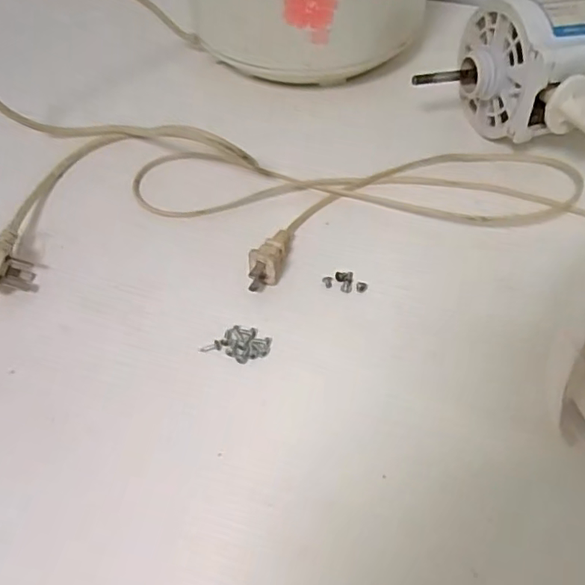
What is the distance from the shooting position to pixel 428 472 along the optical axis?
1.009ft

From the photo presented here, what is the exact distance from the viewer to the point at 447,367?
1.125 ft

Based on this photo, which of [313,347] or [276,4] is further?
[276,4]

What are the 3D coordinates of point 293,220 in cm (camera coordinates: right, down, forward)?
(0.1, -5.6, 42.4)

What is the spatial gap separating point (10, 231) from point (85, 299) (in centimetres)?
8.0

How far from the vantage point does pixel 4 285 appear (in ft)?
1.255

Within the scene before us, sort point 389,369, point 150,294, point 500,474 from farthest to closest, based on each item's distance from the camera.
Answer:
point 150,294
point 389,369
point 500,474

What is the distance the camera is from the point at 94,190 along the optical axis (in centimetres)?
44.9

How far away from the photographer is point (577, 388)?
0.300 meters

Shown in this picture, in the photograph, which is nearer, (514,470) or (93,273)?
(514,470)

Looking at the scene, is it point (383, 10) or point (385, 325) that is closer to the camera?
point (385, 325)

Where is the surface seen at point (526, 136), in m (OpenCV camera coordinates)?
(0.180, -0.120, 0.428)

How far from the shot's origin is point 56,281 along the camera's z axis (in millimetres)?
396

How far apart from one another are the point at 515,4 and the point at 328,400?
0.317 metres

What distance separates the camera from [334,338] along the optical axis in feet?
1.192

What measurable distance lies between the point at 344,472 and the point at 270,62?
1.202 feet

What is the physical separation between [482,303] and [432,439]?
0.329 feet

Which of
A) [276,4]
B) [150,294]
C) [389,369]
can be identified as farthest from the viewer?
[276,4]

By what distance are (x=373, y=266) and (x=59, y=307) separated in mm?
222

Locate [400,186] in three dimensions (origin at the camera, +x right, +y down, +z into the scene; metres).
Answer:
(0.086, -0.085, 0.441)

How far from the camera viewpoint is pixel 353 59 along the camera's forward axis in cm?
48.0

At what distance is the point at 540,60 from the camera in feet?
1.284

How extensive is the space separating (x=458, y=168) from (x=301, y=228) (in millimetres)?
140
